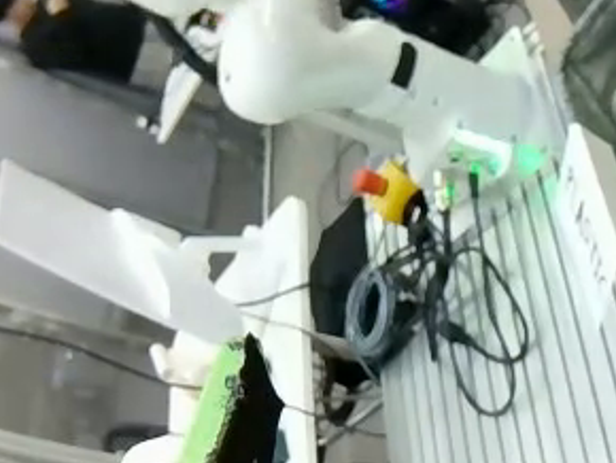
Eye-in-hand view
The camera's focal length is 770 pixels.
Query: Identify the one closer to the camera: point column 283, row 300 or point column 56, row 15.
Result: point column 283, row 300
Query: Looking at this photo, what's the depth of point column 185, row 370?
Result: about 4.7 feet
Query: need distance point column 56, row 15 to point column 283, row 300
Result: about 9.4 feet
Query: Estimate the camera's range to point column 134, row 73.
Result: about 12.5 feet
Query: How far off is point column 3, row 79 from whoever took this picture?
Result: about 11.8 feet
